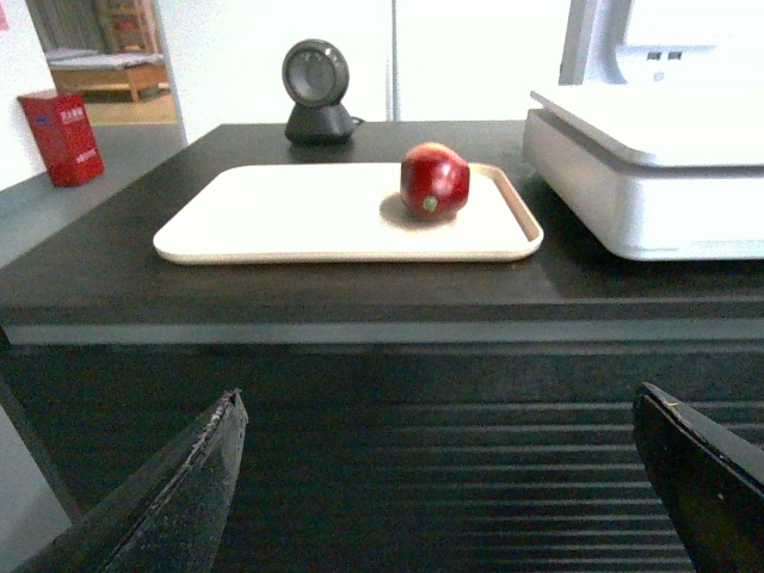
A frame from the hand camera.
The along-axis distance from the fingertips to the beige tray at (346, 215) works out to 35 cm.
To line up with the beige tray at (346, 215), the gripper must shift left.
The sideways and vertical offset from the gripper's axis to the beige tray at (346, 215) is 5 cm left and 9 cm down.
